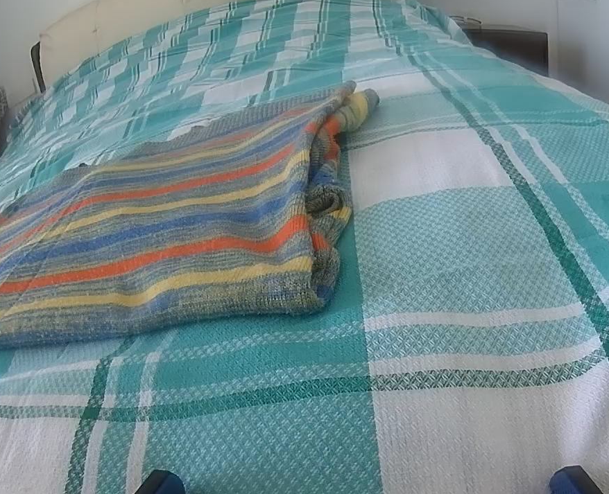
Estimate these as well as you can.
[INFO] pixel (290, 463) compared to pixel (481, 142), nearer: pixel (290, 463)
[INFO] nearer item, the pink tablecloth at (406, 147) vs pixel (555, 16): Not visible.
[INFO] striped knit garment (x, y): (134, 249)
